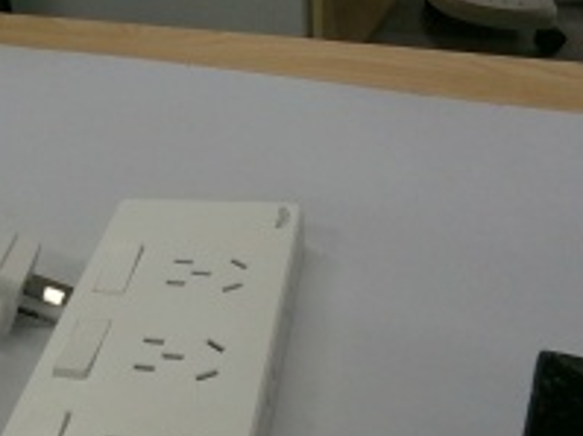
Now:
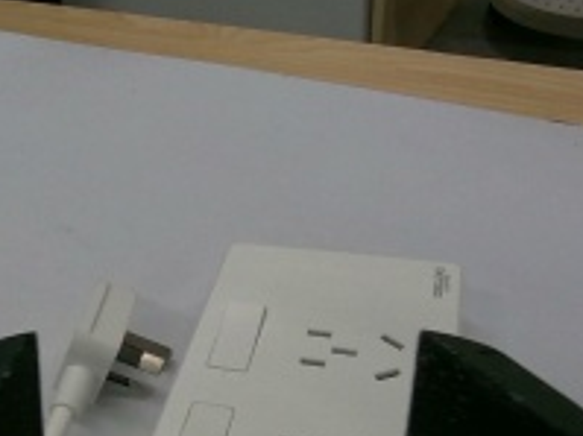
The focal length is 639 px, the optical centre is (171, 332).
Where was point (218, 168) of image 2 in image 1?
[124, 145]
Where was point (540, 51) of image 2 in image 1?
[474, 41]
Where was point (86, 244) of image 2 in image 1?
[9, 213]
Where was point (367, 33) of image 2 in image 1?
[308, 29]
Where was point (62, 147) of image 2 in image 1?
out of view
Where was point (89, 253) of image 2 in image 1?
[11, 220]
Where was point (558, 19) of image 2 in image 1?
[488, 11]
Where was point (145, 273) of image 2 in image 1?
[57, 233]
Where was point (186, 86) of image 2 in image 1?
[102, 78]
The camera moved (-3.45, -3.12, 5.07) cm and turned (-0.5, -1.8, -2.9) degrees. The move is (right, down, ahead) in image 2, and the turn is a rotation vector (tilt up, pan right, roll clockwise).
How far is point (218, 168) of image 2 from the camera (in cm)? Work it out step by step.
In image 1: (124, 145)
Lens distortion: small
With the camera's turn undone = (124, 145) rotated by (0.5, 1.8, 2.9) degrees = (154, 138)
Parallax in x = 154 - 218 = -64 px
Pixels from centre = 154 - 171 = -17 px
Depth = (focal length * move right - pixels from centre * move ahead) / parallax = (639 * (-3.45) - (-17) * 5.07) / (-64) = (-2204.55 - (-86.19)) / (-64) = -2118.36 / (-64) = 33.1 cm
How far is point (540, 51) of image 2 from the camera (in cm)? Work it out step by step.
In image 1: (474, 41)
Lens distortion: small
With the camera's turn undone = (474, 41) rotated by (0.5, 1.8, 2.9) degrees = (515, 46)
Parallax in x = 515 - 540 = -25 px
Pixels from centre = 515 - 171 = 344 px
Depth = (focal length * move right - pixels from centre * move ahead) / parallax = (639 * (-3.45) - 344 * 5.07) / (-25) = (-2204.55 - 1744.08) / (-25) = -3948.63 / (-25) = 157.9 cm
